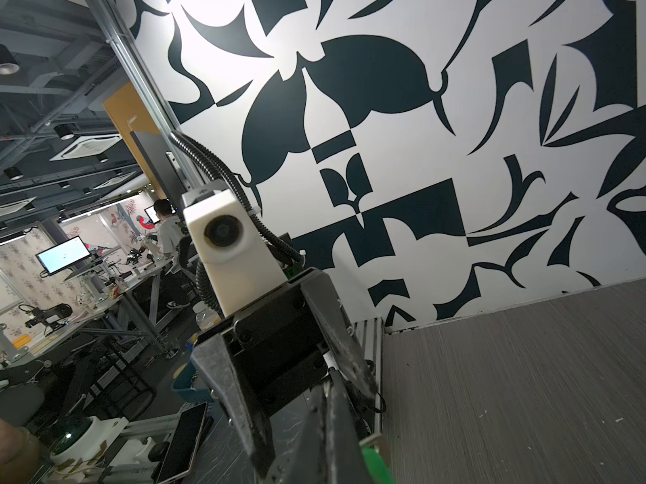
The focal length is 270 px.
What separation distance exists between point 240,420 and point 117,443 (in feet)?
3.067

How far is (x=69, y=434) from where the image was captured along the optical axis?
0.719 meters

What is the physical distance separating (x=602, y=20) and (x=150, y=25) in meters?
0.831

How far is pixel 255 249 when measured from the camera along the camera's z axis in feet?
0.600

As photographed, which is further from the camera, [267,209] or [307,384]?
[267,209]

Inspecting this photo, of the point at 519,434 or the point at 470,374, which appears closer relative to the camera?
the point at 519,434

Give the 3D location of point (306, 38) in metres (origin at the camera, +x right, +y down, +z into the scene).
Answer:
(-0.032, -0.370, 0.529)

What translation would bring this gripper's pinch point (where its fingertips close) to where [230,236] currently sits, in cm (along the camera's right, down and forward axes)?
(-5.7, -5.5, 7.3)

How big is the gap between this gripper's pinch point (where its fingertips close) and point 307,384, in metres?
0.109

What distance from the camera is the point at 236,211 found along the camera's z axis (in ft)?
0.530

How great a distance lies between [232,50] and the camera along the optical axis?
22.19 inches

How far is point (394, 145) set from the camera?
57.4 cm

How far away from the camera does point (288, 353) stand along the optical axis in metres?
0.194

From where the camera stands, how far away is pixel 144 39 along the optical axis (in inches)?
23.17

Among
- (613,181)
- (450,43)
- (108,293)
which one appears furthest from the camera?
(108,293)

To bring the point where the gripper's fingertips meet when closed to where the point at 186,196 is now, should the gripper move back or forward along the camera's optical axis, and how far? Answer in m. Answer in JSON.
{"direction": "forward", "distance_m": 0.072}

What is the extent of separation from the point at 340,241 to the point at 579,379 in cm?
49.3

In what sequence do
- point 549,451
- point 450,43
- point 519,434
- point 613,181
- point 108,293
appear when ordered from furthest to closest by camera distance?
point 108,293 → point 613,181 → point 450,43 → point 519,434 → point 549,451

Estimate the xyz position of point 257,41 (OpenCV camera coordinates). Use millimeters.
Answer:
(-130, -376, 549)

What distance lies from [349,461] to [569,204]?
71.5 centimetres

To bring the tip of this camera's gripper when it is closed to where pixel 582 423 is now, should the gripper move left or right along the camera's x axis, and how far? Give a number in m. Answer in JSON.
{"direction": "right", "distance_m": 0.363}

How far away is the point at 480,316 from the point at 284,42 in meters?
0.683

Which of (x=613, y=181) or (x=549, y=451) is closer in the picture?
(x=549, y=451)

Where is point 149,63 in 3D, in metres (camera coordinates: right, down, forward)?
(-0.381, -0.370, 0.605)

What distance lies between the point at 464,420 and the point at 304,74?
0.663 metres

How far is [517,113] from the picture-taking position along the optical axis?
1.681ft

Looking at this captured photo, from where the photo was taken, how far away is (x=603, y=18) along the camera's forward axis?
0.441m
